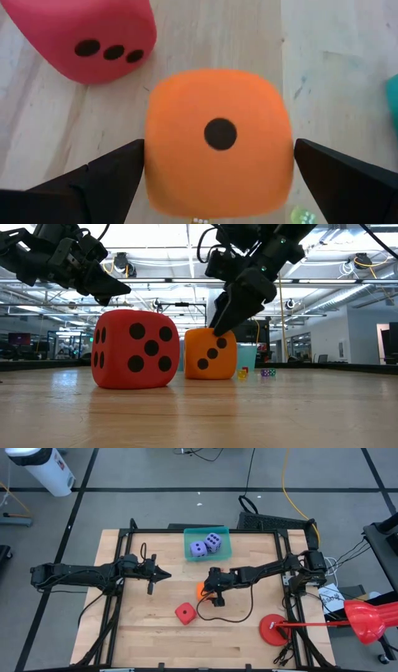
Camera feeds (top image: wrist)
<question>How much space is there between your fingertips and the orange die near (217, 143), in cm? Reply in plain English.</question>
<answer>Right now, the orange die near (217, 143) is 1.1 centimeters from the gripper tips.</answer>
